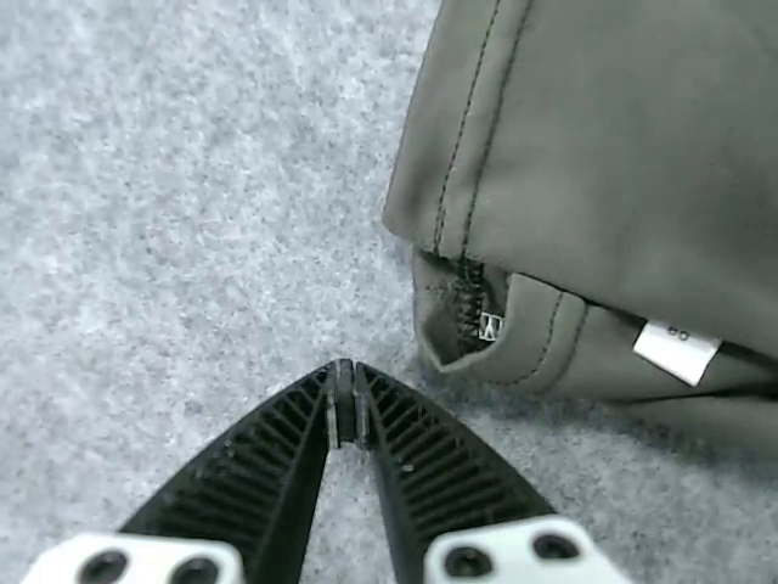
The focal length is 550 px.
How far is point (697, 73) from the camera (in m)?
0.118
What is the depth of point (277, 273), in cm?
13.2
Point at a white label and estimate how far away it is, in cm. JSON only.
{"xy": [677, 351], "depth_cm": 11.8}
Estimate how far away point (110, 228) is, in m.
0.133
